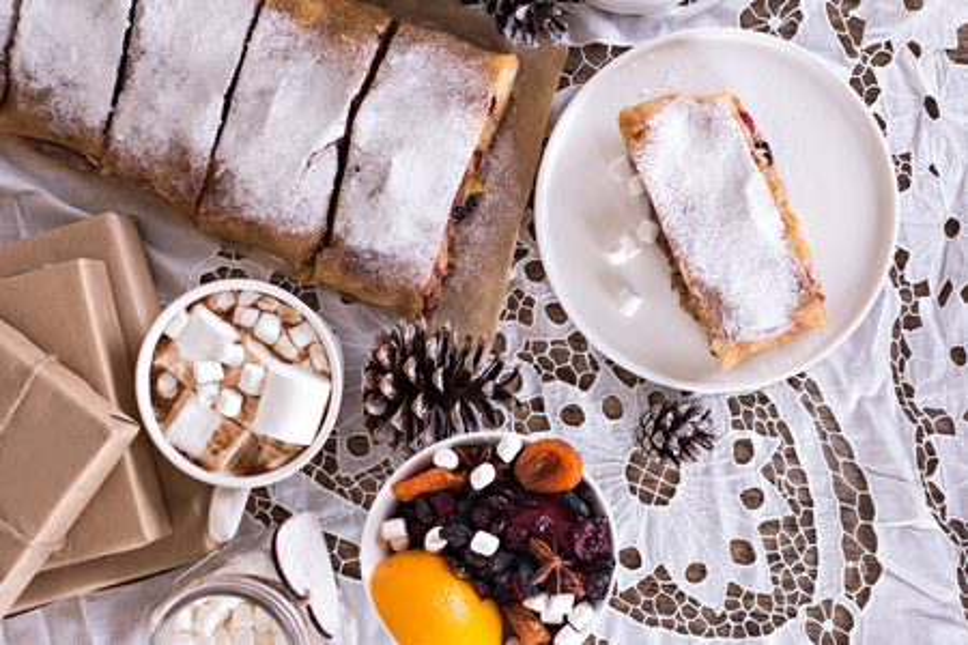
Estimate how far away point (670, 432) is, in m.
1.127
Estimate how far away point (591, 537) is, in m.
1.067
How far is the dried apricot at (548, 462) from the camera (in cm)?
107.0
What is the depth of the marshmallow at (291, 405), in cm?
108.0
